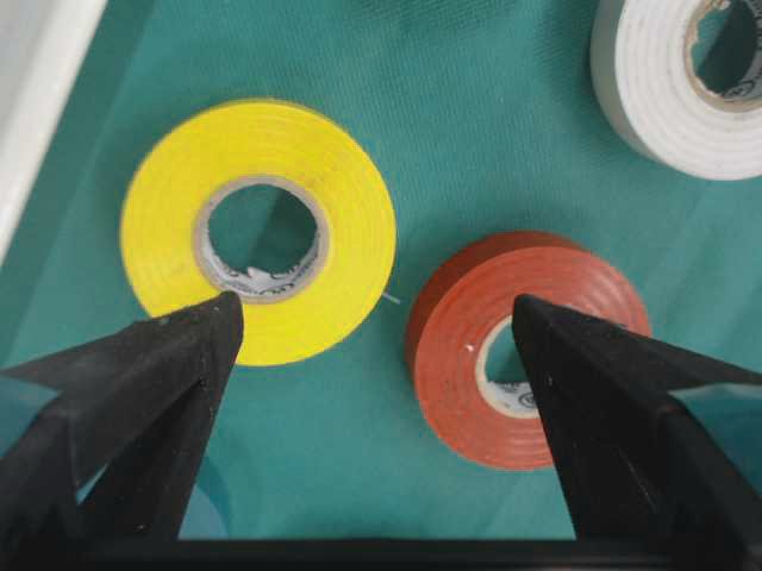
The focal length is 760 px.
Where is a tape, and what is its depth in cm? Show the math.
Position in the image: (236, 145)
Edge pixels: (143, 162), (380, 295)
Size in the image = sqrt((380 - 143)^2 + (295 - 162)^2) = 272 px
Actual size ≈ 7.5 cm
Distance from the camera = focal length * actual size / size in the image = 760 * 7.5 / 272 = 21.0 cm
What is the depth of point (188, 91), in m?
0.214
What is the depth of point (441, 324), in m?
0.225
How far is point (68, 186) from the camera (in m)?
0.217
